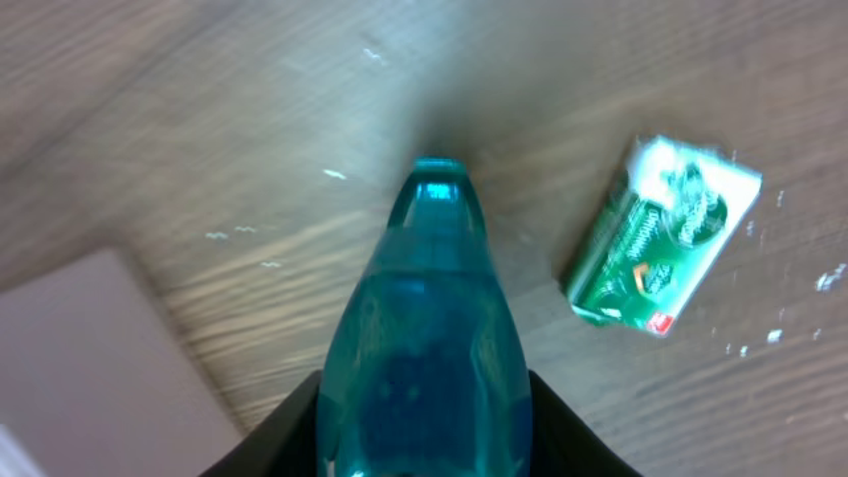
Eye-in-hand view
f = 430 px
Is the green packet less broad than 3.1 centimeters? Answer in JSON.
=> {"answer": false}
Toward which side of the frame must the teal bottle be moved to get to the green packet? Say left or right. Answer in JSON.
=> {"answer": "right"}
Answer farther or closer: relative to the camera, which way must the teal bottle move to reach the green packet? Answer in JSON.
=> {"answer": "farther"}
